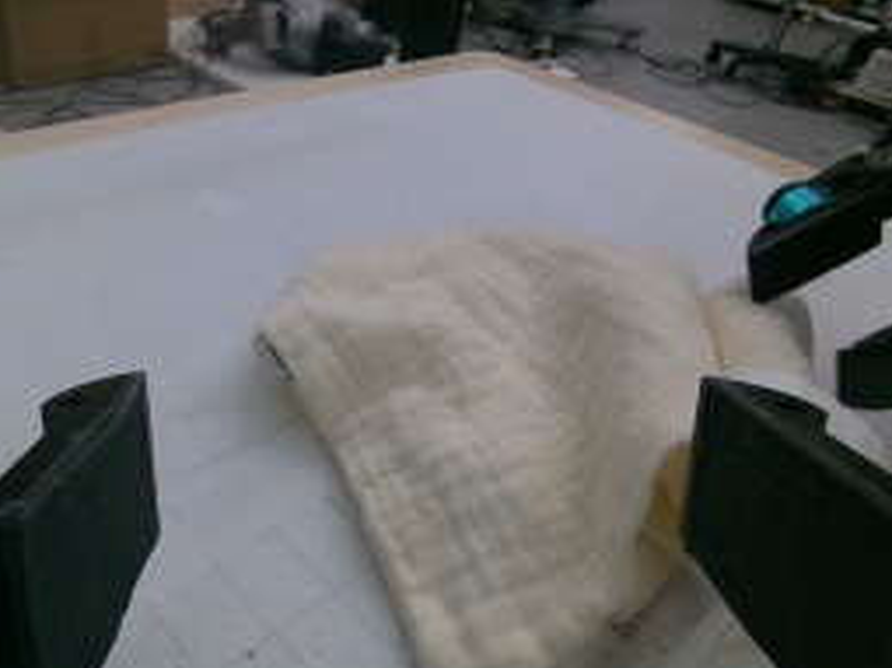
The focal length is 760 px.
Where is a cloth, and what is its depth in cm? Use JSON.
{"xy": [480, 421], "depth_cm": 21.5}
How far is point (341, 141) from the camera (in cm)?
43.2
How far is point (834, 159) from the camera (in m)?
2.463
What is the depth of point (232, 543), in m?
0.204
